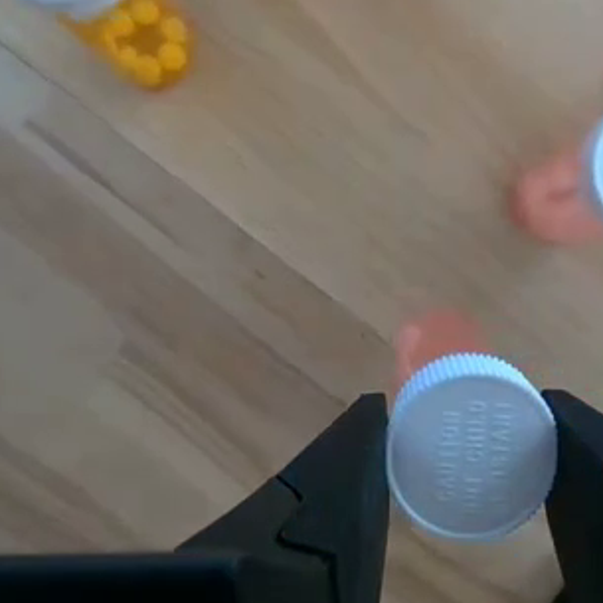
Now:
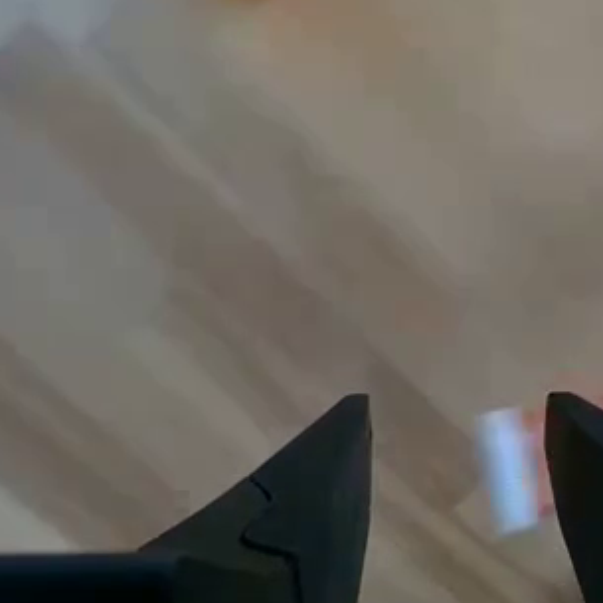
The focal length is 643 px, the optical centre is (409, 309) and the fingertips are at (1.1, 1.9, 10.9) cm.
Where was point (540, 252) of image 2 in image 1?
[428, 282]
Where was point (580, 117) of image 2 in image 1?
[448, 166]
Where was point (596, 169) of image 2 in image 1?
[467, 208]
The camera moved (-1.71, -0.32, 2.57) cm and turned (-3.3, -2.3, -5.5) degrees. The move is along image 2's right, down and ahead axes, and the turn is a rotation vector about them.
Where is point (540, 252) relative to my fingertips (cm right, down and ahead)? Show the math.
Match in image 1: (428, 282)
Lens distortion: small
Corrected for the turn = (428, 282) rotated by (3.3, 2.3, 5.5) degrees = (458, 248)
Shift in x = 458 - 540 = -82 px
Pixels from centre = 458 - 409 = 49 px
Depth = (focal length · move right - pixels from centre · move ahead) / shift = (643 · (-1.71) - 49 · 2.57) / (-82) = (-1099.53 - 125.93) / (-82) = -1225.46 / (-82) = 14.9 cm
Right of the camera = (x - centre x) · depth / focal length = (540 - 409) · 14.9 / 643 = 3.0 cm
Down from the camera = (y - centre y) · depth / focal length = (252 - 309) · 14.9 / 643 = -1.3 cm
From the fingertips = (right, down, depth) - fingertips = (3.0, -1.3, 14.9) - (1.1, 1.9, 10.9) = (1.9, -3.2, 4.0) cm
Between the fingers? no
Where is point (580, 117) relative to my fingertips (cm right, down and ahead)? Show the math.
Match in image 1: (448, 166)
Lens distortion: small
Corrected for the turn = (448, 166) rotated by (3.3, 2.3, 5.5) degrees = (490, 132)
Shift in x = 490 - 580 = -90 px
Pixels from centre = 490 - 409 = 81 px
Depth = (focal length · move right - pixels from centre · move ahead) / shift = (643 · (-1.71) - 81 · 2.57) / (-90) = (-1099.53 - 208.17) / (-90) = -1307.7 / (-90) = 14.5 cm
Right of the camera = (x - centre x) · depth / focal length = (580 - 409) · 14.5 / 643 = 3.9 cm
Down from the camera = (y - centre y) · depth / focal length = (117 - 309) · 14.5 / 643 = -4.3 cm
From the fingertips = (right, down, depth) - fingertips = (3.9, -4.3, 14.5) - (1.1, 1.9, 10.9) = (2.8, -6.2, 3.6) cm
Between the fingers? no
